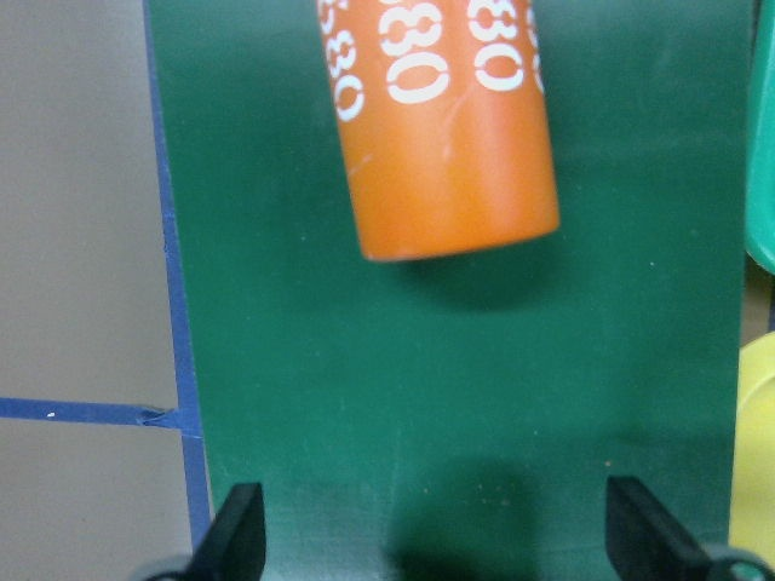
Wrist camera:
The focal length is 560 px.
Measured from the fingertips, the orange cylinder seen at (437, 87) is 4.4 in away.
